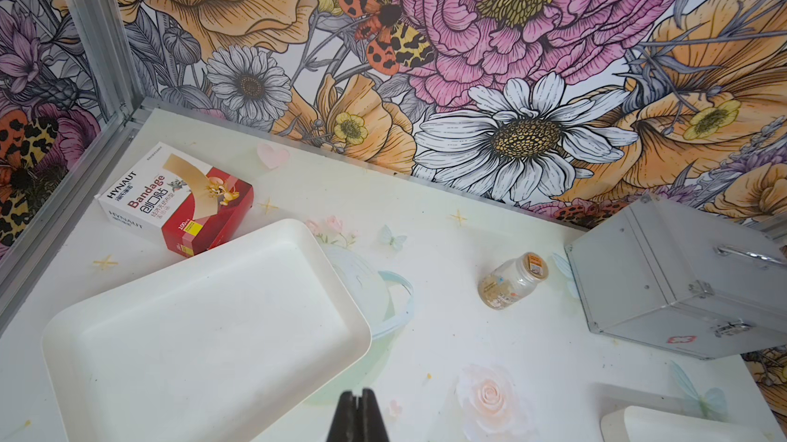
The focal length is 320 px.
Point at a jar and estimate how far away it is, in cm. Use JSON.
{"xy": [515, 278], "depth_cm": 43.4}
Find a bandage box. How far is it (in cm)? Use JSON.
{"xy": [180, 202], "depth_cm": 37.5}
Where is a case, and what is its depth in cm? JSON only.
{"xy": [686, 282], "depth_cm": 40.6}
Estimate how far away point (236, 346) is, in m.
0.351
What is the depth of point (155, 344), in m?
0.330
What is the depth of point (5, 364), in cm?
29.1
